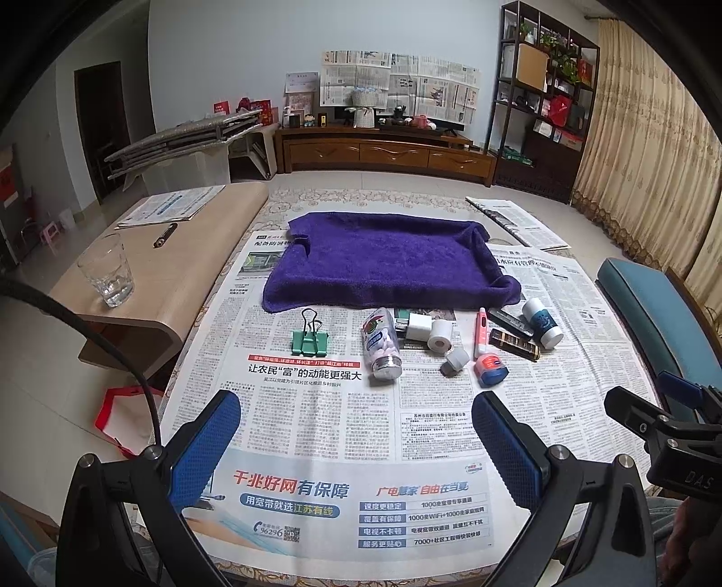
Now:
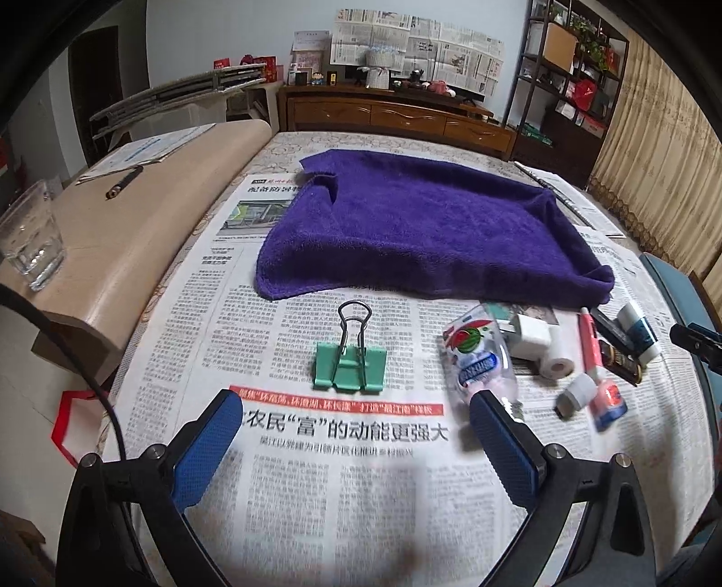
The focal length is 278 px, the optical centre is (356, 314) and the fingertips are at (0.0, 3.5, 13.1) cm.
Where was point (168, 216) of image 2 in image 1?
[205, 263]
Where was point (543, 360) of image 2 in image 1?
[428, 340]
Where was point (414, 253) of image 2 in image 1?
[348, 284]
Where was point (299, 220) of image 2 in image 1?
[285, 268]
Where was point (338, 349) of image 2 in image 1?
[303, 333]
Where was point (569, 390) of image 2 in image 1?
[448, 358]
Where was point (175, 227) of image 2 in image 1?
[209, 271]
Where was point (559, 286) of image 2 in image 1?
[455, 295]
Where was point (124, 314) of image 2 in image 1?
[185, 321]
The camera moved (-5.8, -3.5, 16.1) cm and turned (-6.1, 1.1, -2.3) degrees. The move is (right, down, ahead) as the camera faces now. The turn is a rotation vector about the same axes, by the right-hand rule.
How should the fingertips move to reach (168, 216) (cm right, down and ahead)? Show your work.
In image 1: (205, 263)
Lens distortion: too large to triangulate
Depth ≈ 22.1 cm
Right of the camera ≈ -19.0 cm
Down from the camera ≈ -9.9 cm
From the fingertips = (right, down, depth) − fingertips = (-19.0, -9.9, 22.1) − (0.0, 3.5, 13.1) = (-19.0, -13.4, 9.0) cm
If I closed now, would that point be between the fingertips? no
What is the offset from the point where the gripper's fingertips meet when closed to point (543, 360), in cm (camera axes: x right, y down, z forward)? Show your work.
In image 1: (428, 340)
Lens distortion: too large to triangulate
Depth ≈ 16.9 cm
Right of the camera ≈ 13.8 cm
Down from the camera ≈ 3.4 cm
From the fingertips = (right, down, depth) − fingertips = (13.8, 3.4, 16.9) − (0.0, 3.5, 13.1) = (13.8, -0.1, 3.8) cm
If I closed now, would that point be between the fingertips? no
